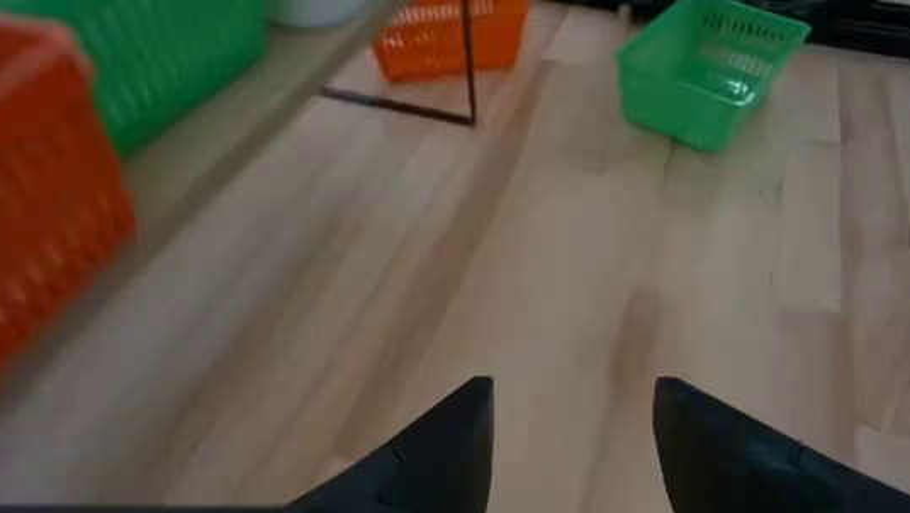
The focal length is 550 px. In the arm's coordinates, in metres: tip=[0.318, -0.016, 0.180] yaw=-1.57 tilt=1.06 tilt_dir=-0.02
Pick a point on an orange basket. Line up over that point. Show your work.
Orange basket: at (58, 204)
Going straight down, the gripper lands: below the picture
Error right in the picture ≈ -0.143 m
Error up in the picture ≈ 0.066 m
Picture right, in the arm's axes = (cos(yaw), sin(yaw)) = (cos(-1.57), sin(-1.57)) = (0.001, -1.000)
Picture up, in the arm's axes = (-sin(yaw), cos(yaw)) = (1.000, 0.001)
Move = error right × picture right + error up × picture up = -0.143 × (0.001, -1.000) + 0.066 × (1.000, 0.001) = (0.066, 0.143) m
Target = tip + move = (0.318, -0.016) + (0.066, 0.143) = (0.384, 0.127) m
Distance to move = √(0.066² + 0.143²) = 0.157 m
Lined up already (within 0.02 m)? 0.157 ≥ 0.02, so no
